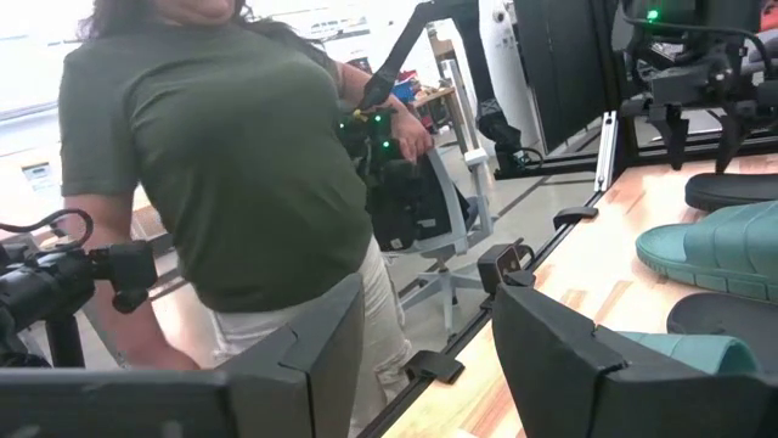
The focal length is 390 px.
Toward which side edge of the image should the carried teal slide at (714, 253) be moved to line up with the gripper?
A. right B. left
B

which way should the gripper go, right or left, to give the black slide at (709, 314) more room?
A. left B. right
A

